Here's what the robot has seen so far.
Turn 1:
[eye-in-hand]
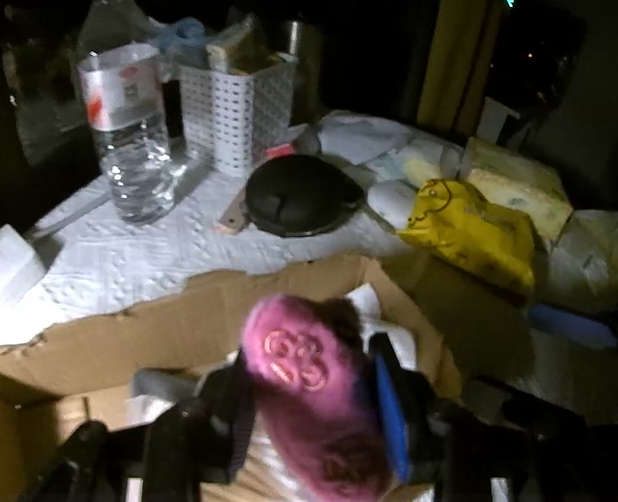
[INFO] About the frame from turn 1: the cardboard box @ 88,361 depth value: 6 inches
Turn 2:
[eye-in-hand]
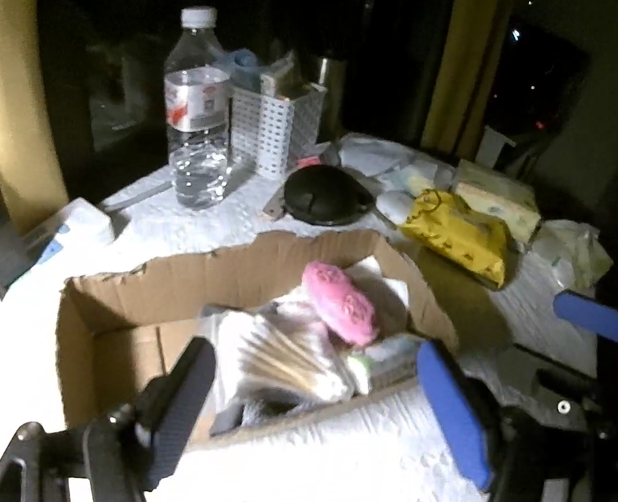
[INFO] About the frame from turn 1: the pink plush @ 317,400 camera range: 4 inches
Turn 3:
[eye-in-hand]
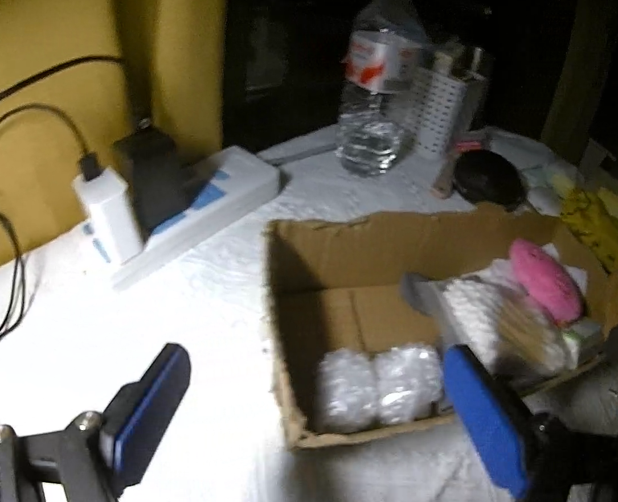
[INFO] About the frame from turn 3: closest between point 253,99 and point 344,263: point 344,263
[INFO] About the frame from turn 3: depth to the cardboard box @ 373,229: 9 inches
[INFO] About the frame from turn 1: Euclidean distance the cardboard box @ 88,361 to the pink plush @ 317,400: 6 inches
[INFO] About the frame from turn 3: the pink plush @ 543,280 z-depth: 8 inches
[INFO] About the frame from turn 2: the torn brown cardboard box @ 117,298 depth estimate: 9 inches
